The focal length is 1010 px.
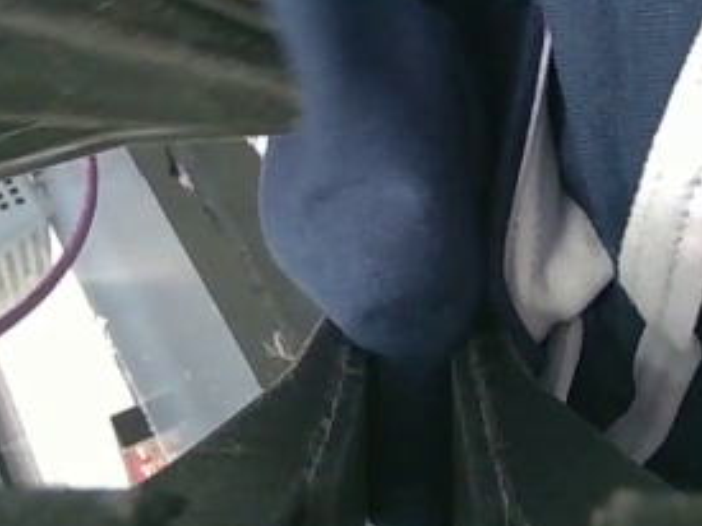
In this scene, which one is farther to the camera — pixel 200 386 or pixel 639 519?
pixel 200 386

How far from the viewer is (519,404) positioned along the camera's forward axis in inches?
3.93

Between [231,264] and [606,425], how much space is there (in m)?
0.229

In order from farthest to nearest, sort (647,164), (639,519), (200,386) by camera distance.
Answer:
1. (200,386)
2. (647,164)
3. (639,519)

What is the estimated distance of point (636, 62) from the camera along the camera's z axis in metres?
0.085

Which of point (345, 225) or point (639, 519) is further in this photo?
point (345, 225)

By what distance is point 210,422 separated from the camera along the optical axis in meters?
0.497

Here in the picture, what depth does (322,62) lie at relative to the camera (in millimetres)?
102

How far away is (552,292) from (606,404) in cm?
1.5

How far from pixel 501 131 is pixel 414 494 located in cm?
4.6

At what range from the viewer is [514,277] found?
11.5 centimetres

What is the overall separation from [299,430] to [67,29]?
0.044 m

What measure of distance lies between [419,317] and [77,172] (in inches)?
22.12

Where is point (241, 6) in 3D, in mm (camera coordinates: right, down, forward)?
(-11, -27, 105)

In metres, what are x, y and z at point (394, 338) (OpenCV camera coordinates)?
(0.005, 0.008, 0.116)

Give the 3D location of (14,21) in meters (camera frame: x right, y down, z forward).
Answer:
(-0.032, -0.023, 0.097)

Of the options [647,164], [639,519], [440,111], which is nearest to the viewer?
[639,519]

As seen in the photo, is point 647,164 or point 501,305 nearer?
point 647,164

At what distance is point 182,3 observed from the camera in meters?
0.103

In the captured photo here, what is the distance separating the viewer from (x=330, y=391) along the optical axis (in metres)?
0.104

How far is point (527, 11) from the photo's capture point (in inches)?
4.27

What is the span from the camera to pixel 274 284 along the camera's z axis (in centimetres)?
29.4

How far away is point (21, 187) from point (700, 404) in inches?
33.58
